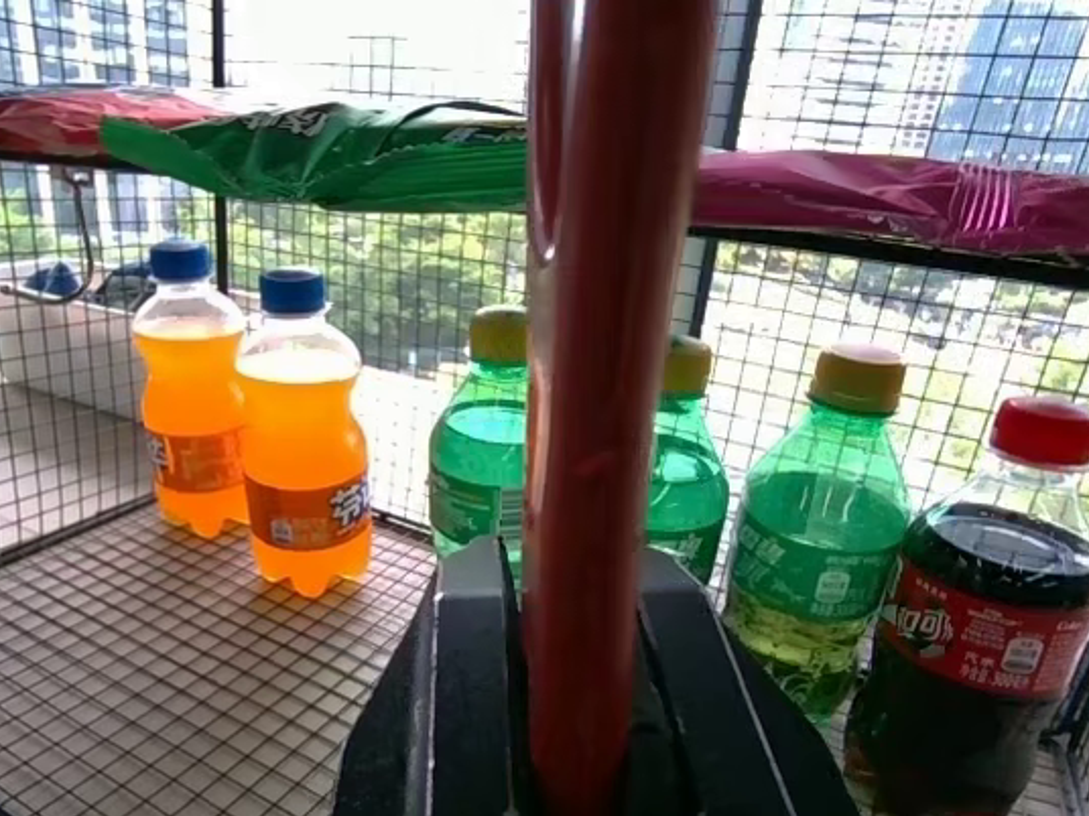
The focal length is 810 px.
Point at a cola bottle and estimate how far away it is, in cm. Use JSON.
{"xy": [978, 650], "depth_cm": 26.1}
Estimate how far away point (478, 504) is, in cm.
32.5
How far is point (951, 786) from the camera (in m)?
0.284
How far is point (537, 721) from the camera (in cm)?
6.0
